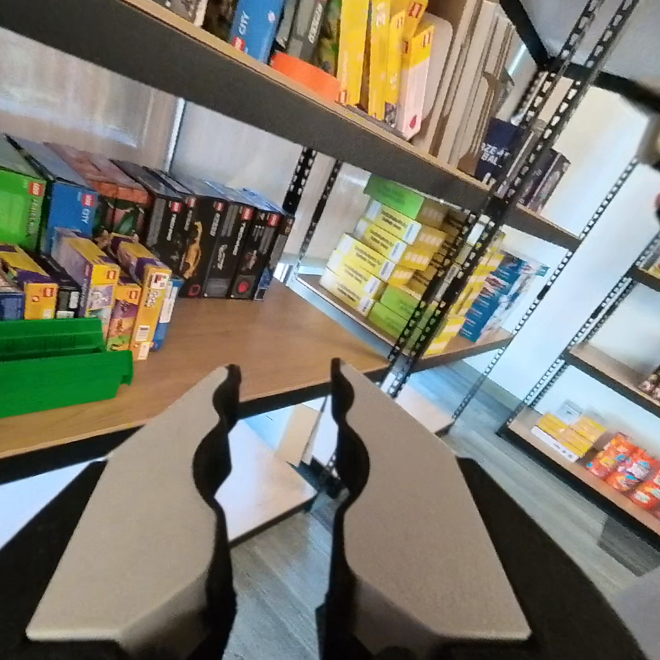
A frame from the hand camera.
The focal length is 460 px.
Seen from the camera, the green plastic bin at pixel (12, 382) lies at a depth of 57.8 centimetres.
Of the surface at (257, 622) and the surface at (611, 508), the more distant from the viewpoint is the surface at (611, 508).
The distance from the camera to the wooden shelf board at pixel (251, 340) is 116.1 centimetres.
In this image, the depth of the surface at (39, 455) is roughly 59.0 centimetres.
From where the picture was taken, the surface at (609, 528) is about 255.5 centimetres away.
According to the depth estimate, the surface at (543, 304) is 347.1 centimetres from the camera.
